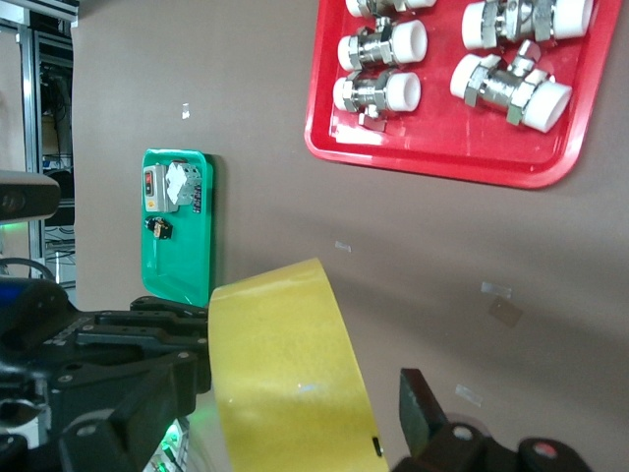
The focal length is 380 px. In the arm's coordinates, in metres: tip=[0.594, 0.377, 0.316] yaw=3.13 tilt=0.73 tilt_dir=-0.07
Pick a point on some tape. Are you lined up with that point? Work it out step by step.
Tape: pixel (296, 412)
Spot straight below the gripper: (292, 376)
Error right in the image ≈ 0.005 m
Error up in the image ≈ -0.014 m
Image right, in the arm's axes = (cos(yaw), sin(yaw)) = (cos(3.13), sin(3.13)) = (-1.000, 0.012)
Image up, in the arm's axes = (-sin(yaw), cos(yaw)) = (-0.012, -1.000)
Move = error right × image right + error up × image up = 0.005 × (-1.000, 0.012) + (-0.014) × (-0.012, -1.000) = (-0.005, 0.014) m
Goal = tip + move = (0.594, 0.377) + (-0.005, 0.014) = (0.589, 0.391) m
Distance to move = √((-0.005)² + 0.014²) = 0.015 m
Lined up (within 0.02 m)? 0.015 < 0.02, so yes
